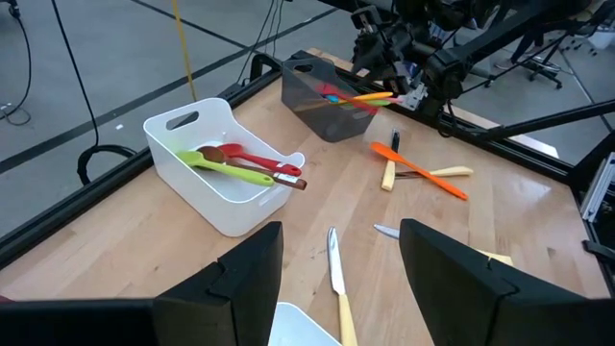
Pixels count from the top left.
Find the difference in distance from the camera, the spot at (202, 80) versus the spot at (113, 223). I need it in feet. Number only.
5.9

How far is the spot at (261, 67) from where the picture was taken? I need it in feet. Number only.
2.5

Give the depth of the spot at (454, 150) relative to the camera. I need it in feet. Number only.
2.3

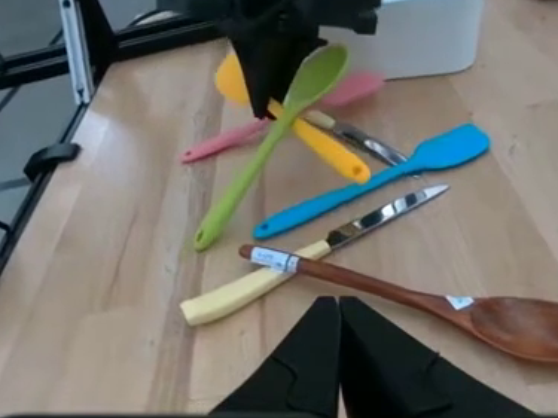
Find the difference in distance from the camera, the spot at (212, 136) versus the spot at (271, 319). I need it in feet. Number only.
0.6

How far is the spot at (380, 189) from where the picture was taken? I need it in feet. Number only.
1.3

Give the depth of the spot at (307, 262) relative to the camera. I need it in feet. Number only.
1.0

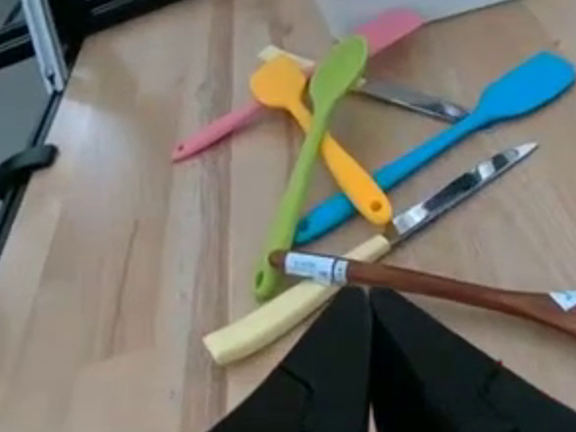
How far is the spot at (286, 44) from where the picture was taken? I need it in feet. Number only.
1.8

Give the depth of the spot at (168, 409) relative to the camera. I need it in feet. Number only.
1.1

